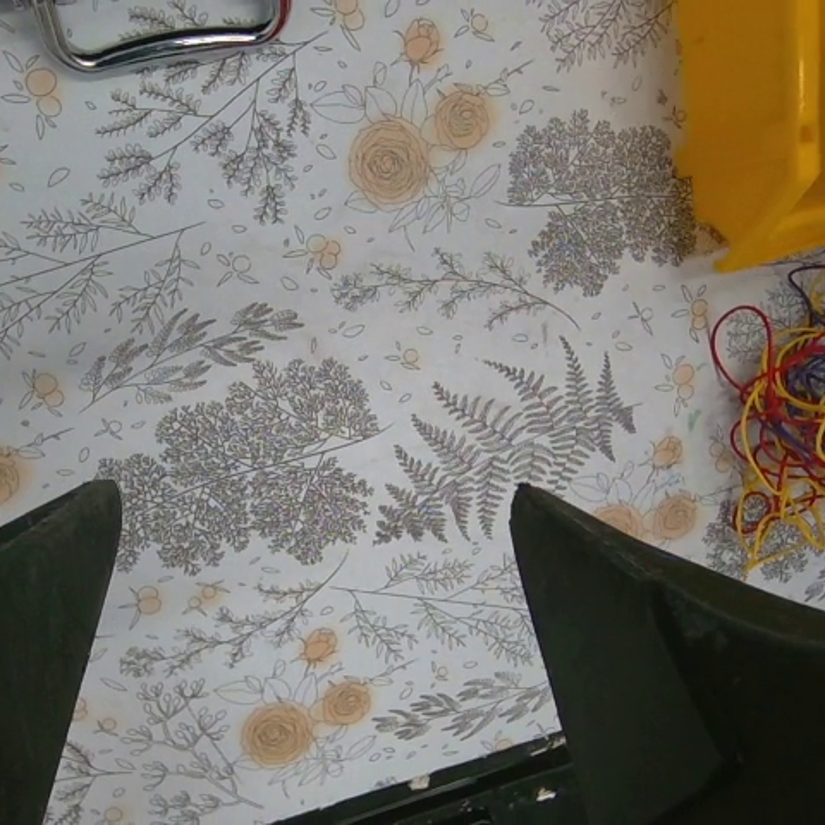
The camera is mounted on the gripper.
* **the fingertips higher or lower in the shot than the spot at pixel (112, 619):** Higher
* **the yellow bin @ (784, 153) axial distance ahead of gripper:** 18 centimetres
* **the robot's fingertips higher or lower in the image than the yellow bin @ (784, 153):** Lower
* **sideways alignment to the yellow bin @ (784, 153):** Right: 19 centimetres
